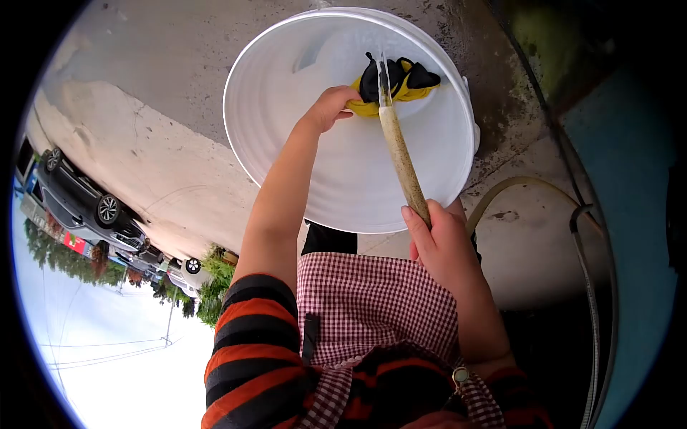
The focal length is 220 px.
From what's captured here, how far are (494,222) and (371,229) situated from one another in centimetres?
73.8

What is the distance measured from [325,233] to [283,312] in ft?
1.009

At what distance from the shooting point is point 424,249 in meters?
0.222

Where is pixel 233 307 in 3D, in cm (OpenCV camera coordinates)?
(-10.3, 8.0, 16.6)

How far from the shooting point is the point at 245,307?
16.4cm

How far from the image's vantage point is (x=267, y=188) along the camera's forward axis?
26.2 centimetres

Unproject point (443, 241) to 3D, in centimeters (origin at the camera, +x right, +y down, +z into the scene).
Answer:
(9.8, 2.3, 21.0)

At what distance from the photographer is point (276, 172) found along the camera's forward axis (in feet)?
0.883

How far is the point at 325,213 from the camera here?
1.130 feet

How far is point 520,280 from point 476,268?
231.0 cm

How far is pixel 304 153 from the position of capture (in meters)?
0.294

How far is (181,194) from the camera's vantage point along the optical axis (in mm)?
1530

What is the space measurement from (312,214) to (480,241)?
2.995 ft

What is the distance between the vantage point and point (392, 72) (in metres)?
0.384

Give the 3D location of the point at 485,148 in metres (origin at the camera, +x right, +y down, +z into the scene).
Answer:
(0.387, -0.199, 0.509)

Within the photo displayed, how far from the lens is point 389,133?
0.225m
